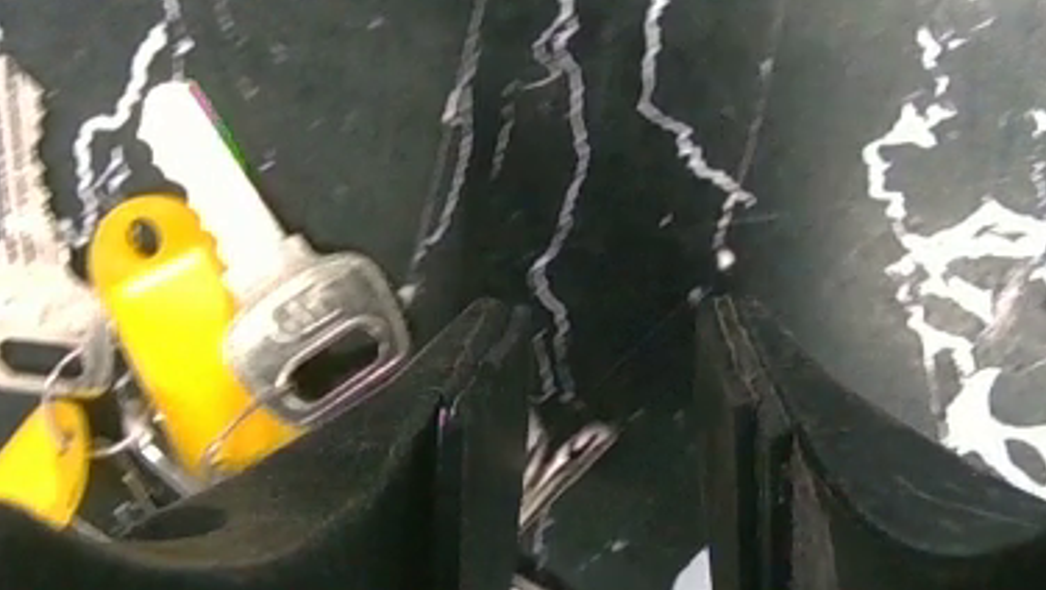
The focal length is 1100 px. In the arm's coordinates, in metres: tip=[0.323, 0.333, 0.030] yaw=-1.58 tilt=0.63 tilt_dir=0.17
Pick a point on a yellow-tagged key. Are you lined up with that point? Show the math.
Yellow-tagged key: pixel (154, 262)
Where the gripper would land if lowered vertically: (589, 267)
Error right in the image ≈ -0.064 m
Error up in the image ≈ 0.000 m
Image right, in the arm's axes = (cos(yaw), sin(yaw)) = (cos(-1.58), sin(-1.58)) = (-0.009, -1.000)
Image up, in the arm's axes = (-sin(yaw), cos(yaw)) = (1.000, -0.009)
Move = error right × image right + error up × image up = -0.064 × (-0.009, -1.000) + 0.000 × (1.000, -0.009) = (0.001, 0.064) m
Target = tip + move = (0.323, 0.333) + (0.001, 0.064) = (0.324, 0.397) m
Distance to move = √(0.001² + 0.064²) = 0.064 m
Lined up (within 0.02 m)? 0.064 ≥ 0.02, so no
